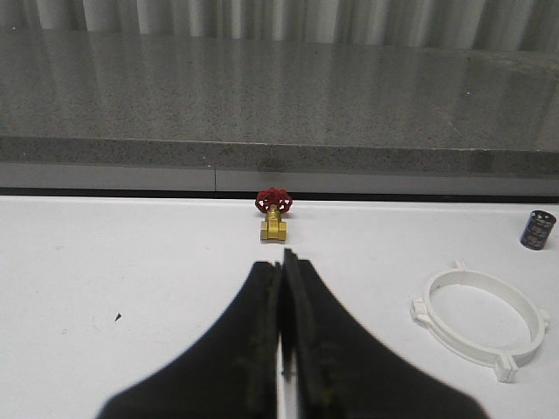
Q1. The spot at (3, 357) — depth (inches)?
A1. 16.0 inches

Q2. Distance of the spot at (116, 219) from the lens (inches)?
A2. 23.6 inches

Q3. camera to the spot at (407, 193) distance pls
Measure in inches.
A3. 26.2 inches

Q4. Estimate the real-world distance between the spot at (487, 120) and the spot at (458, 154). Measure in inches.
A4. 5.5 inches

